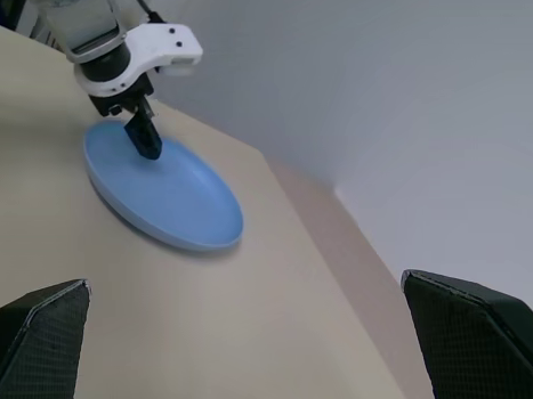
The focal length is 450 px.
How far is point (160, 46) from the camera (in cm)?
42.2
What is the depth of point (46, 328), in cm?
7.6
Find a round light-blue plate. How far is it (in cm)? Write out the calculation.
Location: (172, 197)
Edge pixels: (88, 130), (232, 244)
Size in pixels = √((232 - 88)² + (244 - 130)²) = 184 px
Real size ≈ 18.8 cm
Distance from the camera = focal length · real size / size in pixels = 450 · 18.8 / 184 = 46.0 cm
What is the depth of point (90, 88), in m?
0.409
